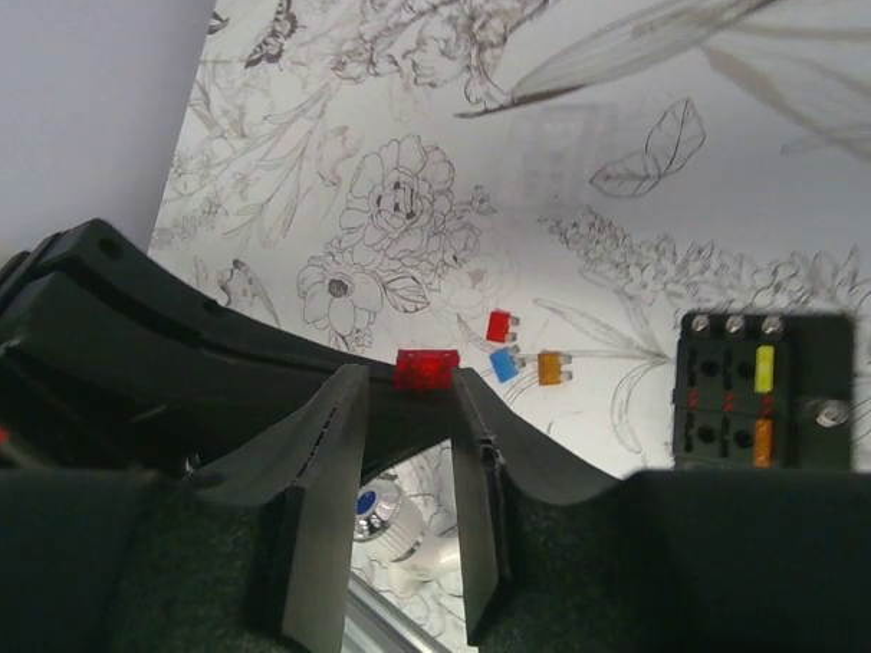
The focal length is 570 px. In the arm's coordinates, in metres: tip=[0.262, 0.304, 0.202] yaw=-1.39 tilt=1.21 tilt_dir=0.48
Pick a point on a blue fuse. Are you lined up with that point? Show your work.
Blue fuse: at (505, 361)
Going straight down, the gripper lands at: (630, 410)
Error right in the picture ≈ -0.072 m
Error up in the picture ≈ 0.031 m
Picture right, in the arm's axes = (cos(yaw), sin(yaw)) = (cos(-1.39), sin(-1.39)) = (0.180, -0.984)
Picture up, in the arm's axes = (-sin(yaw), cos(yaw)) = (0.984, 0.180)
Move = error right × picture right + error up × picture up = -0.072 × (0.180, -0.984) + 0.031 × (0.984, 0.180) = (0.018, 0.076) m
New position = tip + move = (0.262, 0.304) + (0.018, 0.076) = (0.280, 0.380) m
Length of the move = √(0.018² + 0.076²) = 0.078 m
Lined up (within 0.02 m)? 0.078 ≥ 0.02, so no
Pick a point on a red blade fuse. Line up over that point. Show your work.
Red blade fuse: at (502, 321)
Going straight down, the gripper lands at: (630, 410)
Error right in the picture ≈ -0.072 m
Error up in the picture ≈ 0.056 m
Picture right, in the arm's axes = (cos(yaw), sin(yaw)) = (cos(-1.39), sin(-1.39)) = (0.180, -0.984)
Picture up, in the arm's axes = (-sin(yaw), cos(yaw)) = (0.984, 0.180)
Move = error right × picture right + error up × picture up = -0.072 × (0.180, -0.984) + 0.056 × (0.984, 0.180) = (0.042, 0.081) m
New position = tip + move = (0.262, 0.304) + (0.042, 0.081) = (0.304, 0.385) m
Length of the move = √(0.042² + 0.081²) = 0.091 m
Lined up before moving (within 0.02 m)? 0.091 ≥ 0.02, so no
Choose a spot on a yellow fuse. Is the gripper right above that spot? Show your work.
Yellow fuse: at (763, 380)
Going straight down, the gripper lands at: (630, 410)
Error right in the picture ≈ 0.067 m
Error up in the picture ≈ 0.008 m
Picture right, in the arm's axes = (cos(yaw), sin(yaw)) = (cos(-1.39), sin(-1.39)) = (0.180, -0.984)
Picture up, in the arm's axes = (-sin(yaw), cos(yaw)) = (0.984, 0.180)
Move = error right × picture right + error up × picture up = 0.067 × (0.180, -0.984) + 0.008 × (0.984, 0.180) = (0.020, -0.064) m
New position = tip + move = (0.262, 0.304) + (0.020, -0.064) = (0.282, 0.240) m
Length of the move = √(0.020² + (-0.064)²) = 0.067 m
Lined up (within 0.02 m)? 0.067 ≥ 0.02, so no
